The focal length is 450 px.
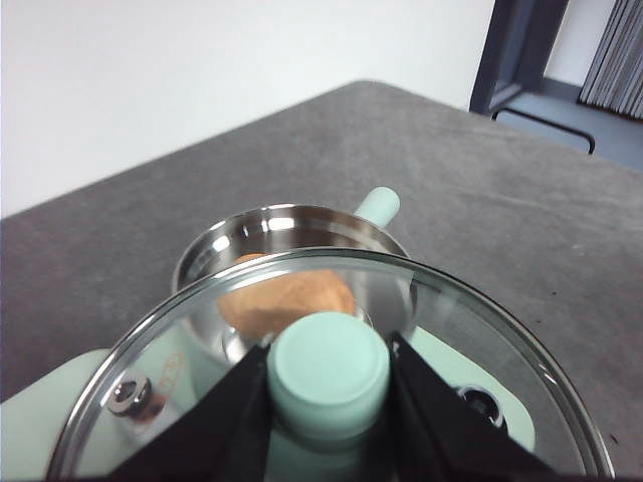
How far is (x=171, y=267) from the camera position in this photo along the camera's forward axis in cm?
48.7

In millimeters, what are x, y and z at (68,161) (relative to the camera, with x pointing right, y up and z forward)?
(-322, 100, 568)

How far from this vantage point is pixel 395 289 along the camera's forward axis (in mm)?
171

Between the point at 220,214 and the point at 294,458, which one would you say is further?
the point at 220,214

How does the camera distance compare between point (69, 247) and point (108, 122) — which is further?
point (108, 122)

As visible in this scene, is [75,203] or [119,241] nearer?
[119,241]

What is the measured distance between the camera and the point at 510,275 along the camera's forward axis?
0.515m

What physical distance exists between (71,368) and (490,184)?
22.34 inches

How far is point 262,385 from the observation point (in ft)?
0.328

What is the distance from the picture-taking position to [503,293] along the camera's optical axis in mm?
493

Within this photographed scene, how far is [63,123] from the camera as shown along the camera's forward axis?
0.543 meters

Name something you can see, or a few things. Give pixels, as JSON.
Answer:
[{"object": "small steamer", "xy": [292, 246]}]

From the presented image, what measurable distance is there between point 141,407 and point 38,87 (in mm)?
500

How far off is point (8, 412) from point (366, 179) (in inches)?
19.38

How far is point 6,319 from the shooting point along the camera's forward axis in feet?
1.386

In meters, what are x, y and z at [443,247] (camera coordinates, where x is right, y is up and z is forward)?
(0.137, -0.007, 0.545)

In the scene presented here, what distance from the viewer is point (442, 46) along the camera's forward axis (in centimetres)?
118.4

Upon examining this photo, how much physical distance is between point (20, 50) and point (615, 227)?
72.9 cm
